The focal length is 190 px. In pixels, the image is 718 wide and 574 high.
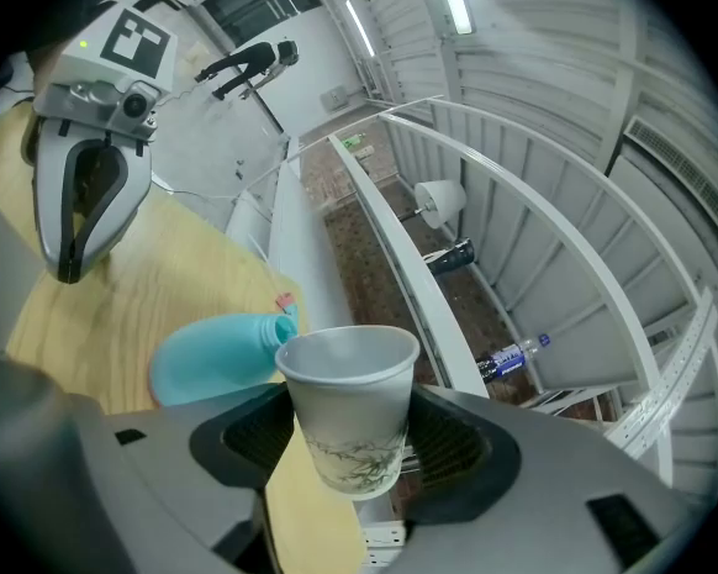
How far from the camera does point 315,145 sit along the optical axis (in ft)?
3.964

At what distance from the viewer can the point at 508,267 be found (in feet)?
2.219

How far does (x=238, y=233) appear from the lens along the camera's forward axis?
1.052 m

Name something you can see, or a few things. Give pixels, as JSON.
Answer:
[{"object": "cup", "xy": [347, 407]}]

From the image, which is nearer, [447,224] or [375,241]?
[447,224]

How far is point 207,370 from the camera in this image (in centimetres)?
9.1

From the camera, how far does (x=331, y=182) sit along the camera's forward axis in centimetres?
206.8

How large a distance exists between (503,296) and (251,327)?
40.80 inches

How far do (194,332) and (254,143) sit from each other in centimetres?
333.5

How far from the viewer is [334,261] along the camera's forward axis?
1376 millimetres

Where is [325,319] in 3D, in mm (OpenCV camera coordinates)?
(-143, 136, 770)

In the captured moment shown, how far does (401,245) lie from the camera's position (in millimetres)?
457

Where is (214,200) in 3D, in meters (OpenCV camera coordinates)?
(-1.102, -0.671, 1.134)

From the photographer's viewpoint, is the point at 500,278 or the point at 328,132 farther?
the point at 328,132

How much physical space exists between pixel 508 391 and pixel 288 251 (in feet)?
3.869

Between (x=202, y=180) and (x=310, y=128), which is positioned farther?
(x=310, y=128)

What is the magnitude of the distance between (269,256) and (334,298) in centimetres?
43.6

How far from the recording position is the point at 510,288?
713 mm
